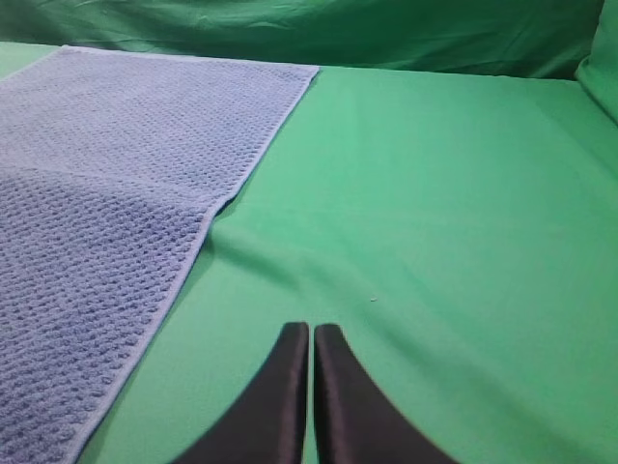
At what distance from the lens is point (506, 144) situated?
1.822 ft

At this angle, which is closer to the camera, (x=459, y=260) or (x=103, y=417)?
(x=103, y=417)

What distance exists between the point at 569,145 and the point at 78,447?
49.6 cm

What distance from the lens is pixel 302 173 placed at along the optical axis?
1.606ft

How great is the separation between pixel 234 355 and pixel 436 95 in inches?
17.15

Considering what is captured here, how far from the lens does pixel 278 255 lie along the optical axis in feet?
1.252

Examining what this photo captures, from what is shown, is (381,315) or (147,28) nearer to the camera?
(381,315)

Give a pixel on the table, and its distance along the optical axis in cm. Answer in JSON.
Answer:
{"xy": [454, 214], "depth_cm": 45.1}

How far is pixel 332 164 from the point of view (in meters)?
0.505

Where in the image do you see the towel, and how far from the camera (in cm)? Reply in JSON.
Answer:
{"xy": [107, 193], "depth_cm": 41.9}

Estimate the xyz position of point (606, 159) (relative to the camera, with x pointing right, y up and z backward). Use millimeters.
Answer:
(279, 81, -537)

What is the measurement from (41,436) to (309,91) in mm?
460

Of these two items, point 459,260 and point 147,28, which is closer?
point 459,260

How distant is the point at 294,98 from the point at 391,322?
1.134 feet

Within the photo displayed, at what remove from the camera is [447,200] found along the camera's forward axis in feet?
1.531

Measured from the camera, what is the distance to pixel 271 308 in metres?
0.339

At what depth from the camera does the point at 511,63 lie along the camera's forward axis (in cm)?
85.4

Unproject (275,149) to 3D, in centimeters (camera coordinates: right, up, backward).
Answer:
(-2.0, 8.8, -52.0)

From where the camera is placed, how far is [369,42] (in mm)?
873
